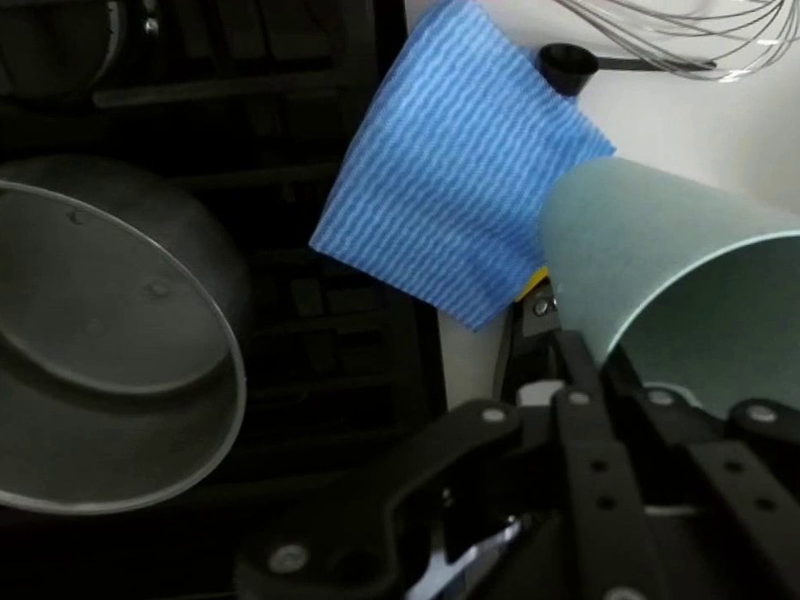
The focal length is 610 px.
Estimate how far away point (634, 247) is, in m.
0.163
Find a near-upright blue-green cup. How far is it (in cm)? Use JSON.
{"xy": [750, 301], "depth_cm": 21.0}
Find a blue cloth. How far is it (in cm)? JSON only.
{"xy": [472, 136], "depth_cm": 35.7}
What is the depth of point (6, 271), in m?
0.360
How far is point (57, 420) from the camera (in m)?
0.384
